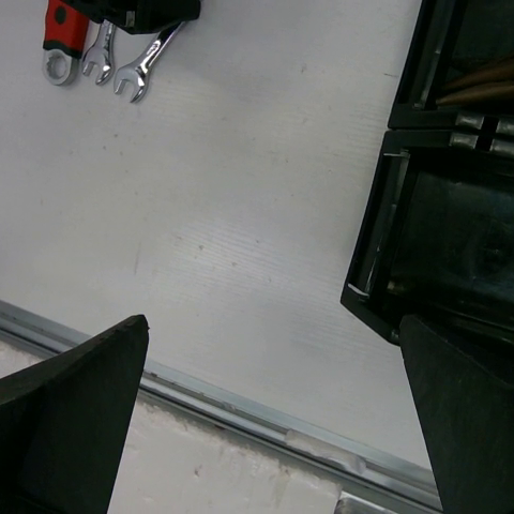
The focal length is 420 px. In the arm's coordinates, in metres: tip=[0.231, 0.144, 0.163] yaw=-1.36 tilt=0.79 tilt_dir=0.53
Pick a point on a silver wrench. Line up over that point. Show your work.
Silver wrench: at (99, 56)
Going straight down, the gripper lands at: (345, 268)
Error right in the image ≈ -0.207 m
Error up in the image ≈ 0.175 m
Image right, in the arm's axes = (cos(yaw), sin(yaw)) = (cos(-1.36), sin(-1.36)) = (0.209, -0.978)
Image up, in the arm's axes = (-sin(yaw), cos(yaw)) = (0.978, 0.209)
Move = error right · image right + error up · image up = -0.207 · (0.209, -0.978) + 0.175 · (0.978, 0.209) = (0.128, 0.239) m
Goal = tip + move = (0.231, 0.144) + (0.128, 0.239) = (0.359, 0.383) m
Length of the move = √(0.128² + 0.239²) = 0.271 m
Already lined up (within 0.02 m)? 0.271 ≥ 0.02, so no
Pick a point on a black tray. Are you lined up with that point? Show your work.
Black tray: at (487, 238)
Going straight down, the gripper lands at: (345, 268)
Error right in the image ≈ 0.095 m
Error up in the image ≈ 0.024 m
Image right, in the arm's axes = (cos(yaw), sin(yaw)) = (cos(-1.36), sin(-1.36)) = (0.209, -0.978)
Image up, in the arm's axes = (-sin(yaw), cos(yaw)) = (0.978, 0.209)
Move = error right · image right + error up · image up = 0.095 · (0.209, -0.978) + 0.024 · (0.978, 0.209) = (0.043, -0.088) m
Goal = tip + move = (0.231, 0.144) + (0.043, -0.088) = (0.274, 0.056) m
Length of the move = √(0.043² + (-0.088)²) = 0.098 m
Lined up (within 0.02 m)? 0.098 ≥ 0.02, so no
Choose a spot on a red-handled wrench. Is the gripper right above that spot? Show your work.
Red-handled wrench: at (65, 24)
Going straight down, the gripper lands at: (345, 268)
Error right in the image ≈ -0.228 m
Error up in the image ≈ 0.199 m
Image right, in the arm's axes = (cos(yaw), sin(yaw)) = (cos(-1.36), sin(-1.36)) = (0.209, -0.978)
Image up, in the arm's axes = (-sin(yaw), cos(yaw)) = (0.978, 0.209)
Move = error right · image right + error up · image up = -0.228 · (0.209, -0.978) + 0.199 · (0.978, 0.209) = (0.147, 0.265) m
Goal = tip + move = (0.231, 0.144) + (0.147, 0.265) = (0.378, 0.409) m
Length of the move = √(0.147² + 0.265²) = 0.303 m
Lined up (within 0.02 m)? 0.303 ≥ 0.02, so no
